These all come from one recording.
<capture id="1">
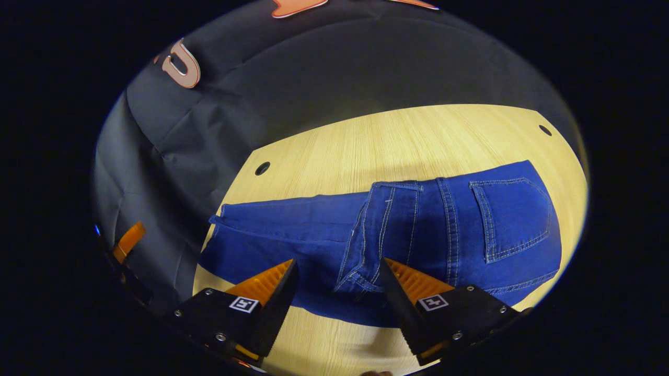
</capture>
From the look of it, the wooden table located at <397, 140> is 12.8 inches from the camera.
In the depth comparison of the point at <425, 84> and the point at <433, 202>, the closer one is the point at <433, 202>.
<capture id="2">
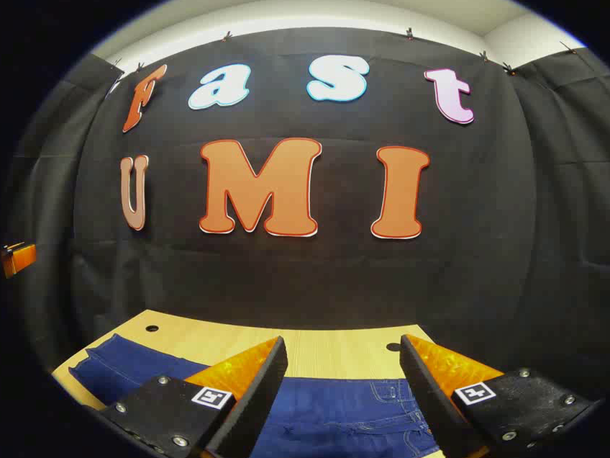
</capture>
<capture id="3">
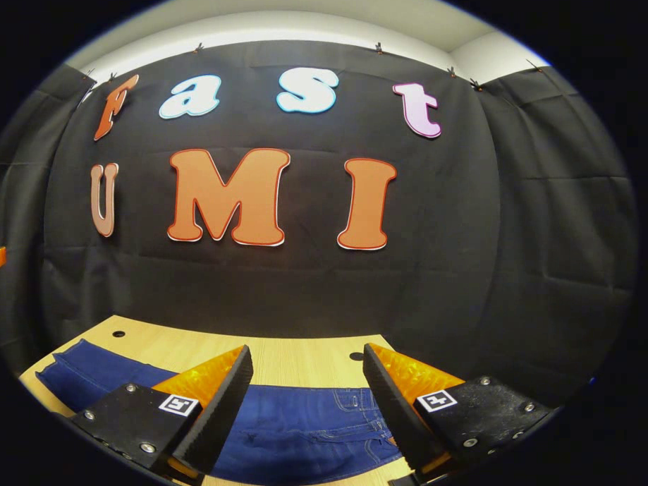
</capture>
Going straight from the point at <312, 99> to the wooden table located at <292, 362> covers 38.3 inches.
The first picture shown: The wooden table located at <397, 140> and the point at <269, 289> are 13.9 inches apart.
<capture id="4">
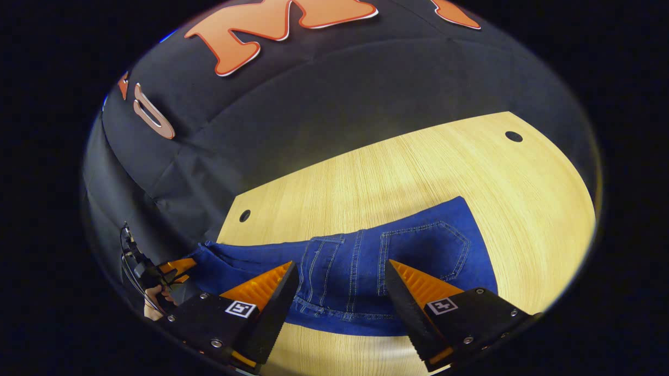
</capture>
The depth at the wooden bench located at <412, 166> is 15.0 inches.
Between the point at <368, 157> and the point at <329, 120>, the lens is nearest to the point at <329, 120>.
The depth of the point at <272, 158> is 20.9 inches.
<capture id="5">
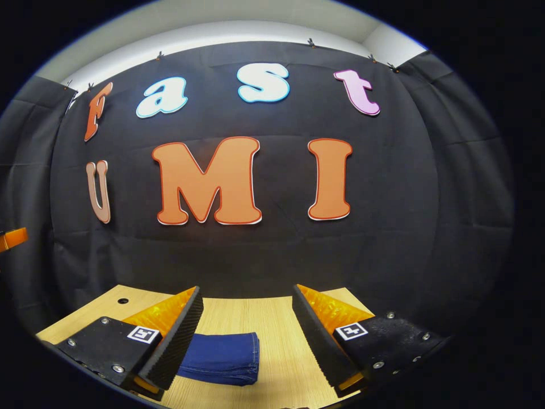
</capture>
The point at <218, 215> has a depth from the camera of 21.8 inches.
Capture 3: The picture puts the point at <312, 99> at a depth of 25.3 inches.
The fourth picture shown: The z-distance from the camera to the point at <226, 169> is 21.6 inches.
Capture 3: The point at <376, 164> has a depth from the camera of 27.4 inches.
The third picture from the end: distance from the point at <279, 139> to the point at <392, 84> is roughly 21.9 inches
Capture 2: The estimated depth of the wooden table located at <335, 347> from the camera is 24.7 inches.
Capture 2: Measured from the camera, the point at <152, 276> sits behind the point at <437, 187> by 4.0 inches.
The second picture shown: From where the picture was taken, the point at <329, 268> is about 27.9 inches away.
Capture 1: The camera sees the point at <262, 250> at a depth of 9.9 inches.
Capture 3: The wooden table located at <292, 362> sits 23.0 inches from the camera.
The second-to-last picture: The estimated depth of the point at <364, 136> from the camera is 18.2 inches.
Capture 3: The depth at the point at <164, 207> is 23.6 inches.
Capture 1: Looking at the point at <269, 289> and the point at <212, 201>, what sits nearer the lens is the point at <269, 289>.
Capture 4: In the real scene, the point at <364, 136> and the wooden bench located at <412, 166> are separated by 6.4 inches, point to point.
